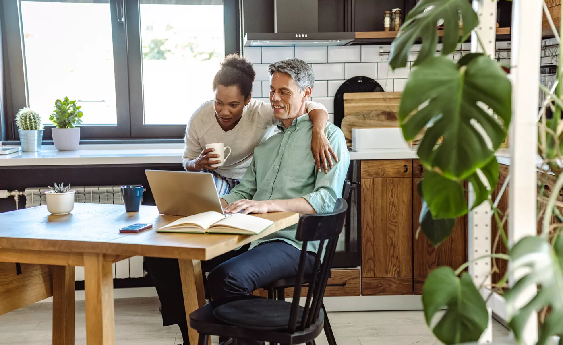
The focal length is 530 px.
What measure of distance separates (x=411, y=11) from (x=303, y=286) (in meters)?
1.83

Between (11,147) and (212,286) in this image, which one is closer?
(212,286)

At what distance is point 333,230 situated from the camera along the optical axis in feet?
5.18

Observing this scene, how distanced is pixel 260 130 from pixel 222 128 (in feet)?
0.62

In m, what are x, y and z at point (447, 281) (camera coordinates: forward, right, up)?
(1.07, 0.34, -0.22)

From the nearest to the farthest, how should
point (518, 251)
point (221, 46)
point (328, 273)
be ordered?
1. point (518, 251)
2. point (328, 273)
3. point (221, 46)

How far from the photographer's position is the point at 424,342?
2.67 meters

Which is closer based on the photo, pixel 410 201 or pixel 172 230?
pixel 172 230

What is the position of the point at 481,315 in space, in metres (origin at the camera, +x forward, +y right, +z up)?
(1.05, 0.39, -0.28)

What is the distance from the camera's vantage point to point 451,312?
3.51 feet

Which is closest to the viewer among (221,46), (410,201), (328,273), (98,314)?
(98,314)

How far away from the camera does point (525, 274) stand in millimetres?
1079

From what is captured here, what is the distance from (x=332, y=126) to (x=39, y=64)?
7.38 feet

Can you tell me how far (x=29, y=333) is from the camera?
9.16ft

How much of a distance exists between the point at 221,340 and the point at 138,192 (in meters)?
0.76

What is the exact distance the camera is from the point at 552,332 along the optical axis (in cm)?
96

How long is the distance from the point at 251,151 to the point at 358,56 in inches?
51.7

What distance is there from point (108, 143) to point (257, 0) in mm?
1370

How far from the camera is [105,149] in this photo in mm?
3529

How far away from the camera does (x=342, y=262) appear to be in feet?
10.2

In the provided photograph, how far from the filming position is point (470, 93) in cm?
100

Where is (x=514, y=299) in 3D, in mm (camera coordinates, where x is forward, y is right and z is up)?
(983, 430, -235)

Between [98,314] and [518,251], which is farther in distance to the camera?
[98,314]
